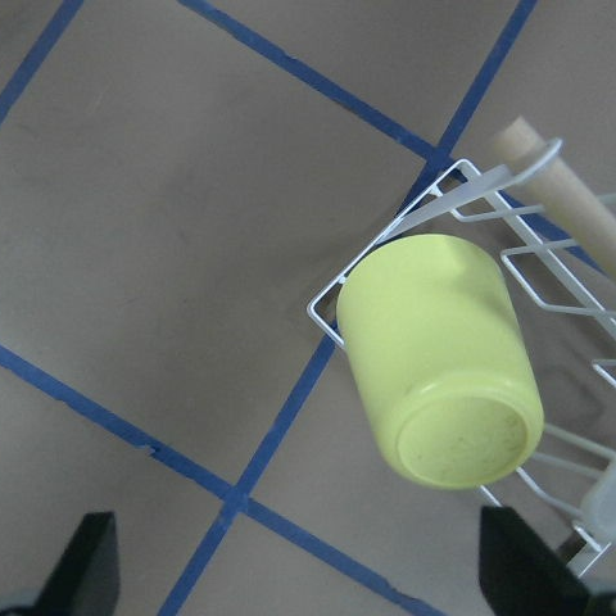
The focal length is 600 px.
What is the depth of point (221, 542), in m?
0.349
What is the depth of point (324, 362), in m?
0.357
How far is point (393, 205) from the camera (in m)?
0.363
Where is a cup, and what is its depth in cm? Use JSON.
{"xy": [429, 326], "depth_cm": 21.7}
